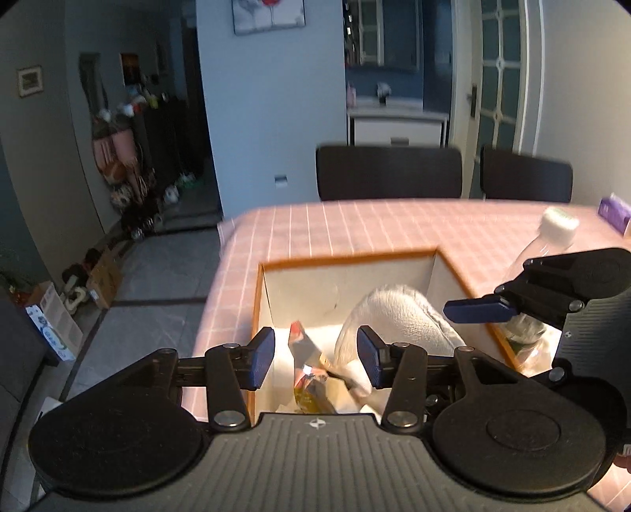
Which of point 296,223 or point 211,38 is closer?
point 296,223

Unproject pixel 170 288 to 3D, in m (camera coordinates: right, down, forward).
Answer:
(-0.882, 0.141, 1.574)

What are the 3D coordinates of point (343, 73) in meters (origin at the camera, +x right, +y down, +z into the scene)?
(0.136, -1.199, 1.574)

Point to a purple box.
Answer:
[613,213]

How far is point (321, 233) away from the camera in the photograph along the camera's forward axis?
0.596 metres

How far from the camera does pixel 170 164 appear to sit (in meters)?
2.727

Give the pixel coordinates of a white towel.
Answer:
(398, 319)

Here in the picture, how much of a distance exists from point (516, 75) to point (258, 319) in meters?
1.820

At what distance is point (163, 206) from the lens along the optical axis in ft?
8.503

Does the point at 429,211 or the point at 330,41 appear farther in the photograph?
the point at 330,41

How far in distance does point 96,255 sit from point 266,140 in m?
1.411

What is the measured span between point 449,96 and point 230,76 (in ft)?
5.016

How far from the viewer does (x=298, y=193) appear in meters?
2.055

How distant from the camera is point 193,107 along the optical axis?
3.018m

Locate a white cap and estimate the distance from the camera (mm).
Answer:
(552, 236), 165 mm

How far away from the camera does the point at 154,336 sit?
4.203 feet

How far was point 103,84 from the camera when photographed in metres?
1.752

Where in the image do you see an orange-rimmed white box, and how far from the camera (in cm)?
(315, 289), 35.1 cm

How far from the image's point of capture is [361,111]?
1882mm

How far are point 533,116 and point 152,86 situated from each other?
3.716m

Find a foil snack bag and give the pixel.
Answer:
(306,355)
